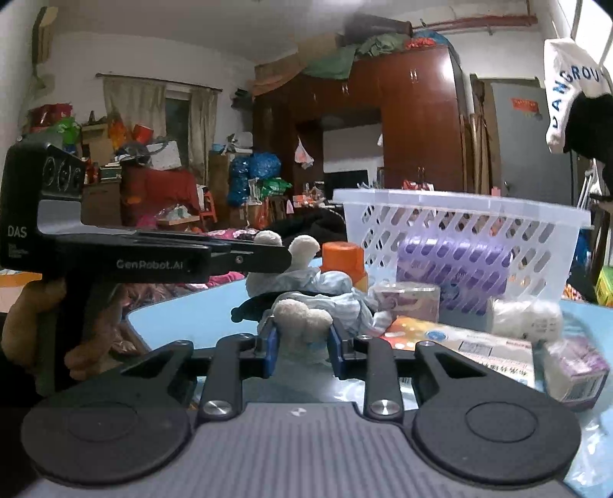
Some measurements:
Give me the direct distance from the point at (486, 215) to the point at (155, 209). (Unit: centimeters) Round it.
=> 313
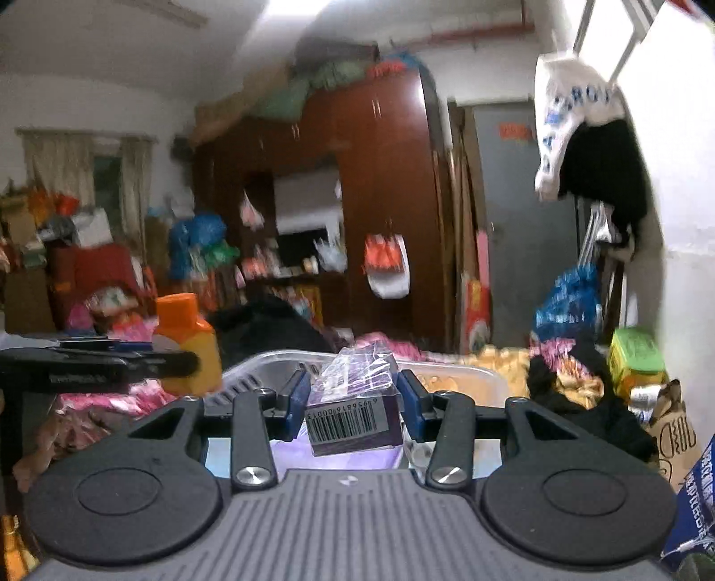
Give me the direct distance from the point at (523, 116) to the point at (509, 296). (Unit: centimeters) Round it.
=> 149
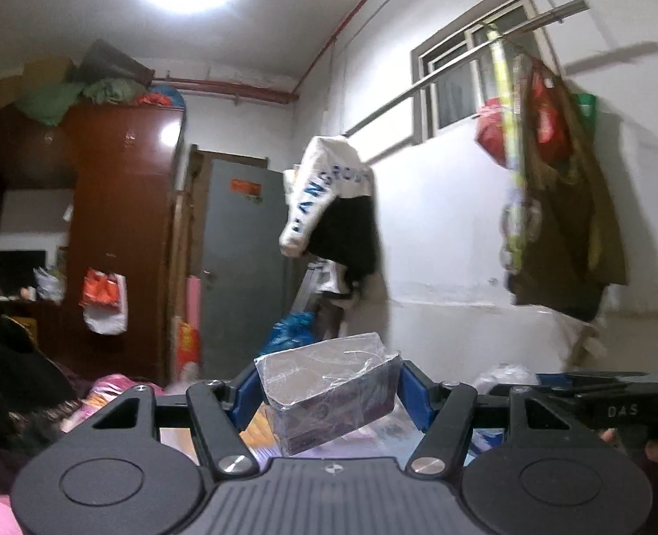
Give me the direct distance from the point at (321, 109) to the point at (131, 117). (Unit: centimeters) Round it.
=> 155
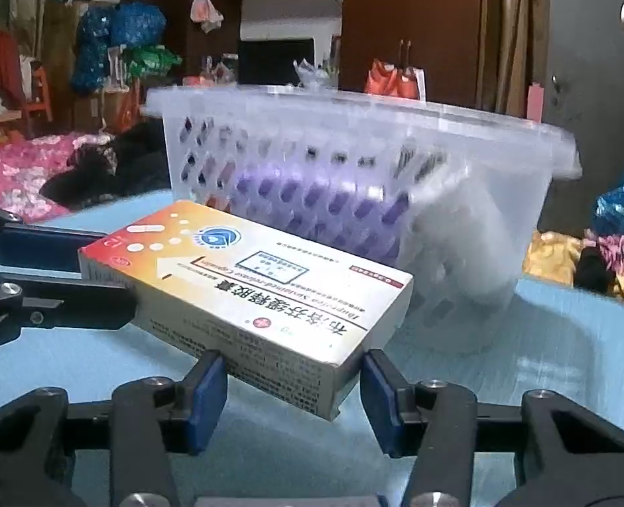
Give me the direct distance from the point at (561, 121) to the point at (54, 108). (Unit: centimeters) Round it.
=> 344
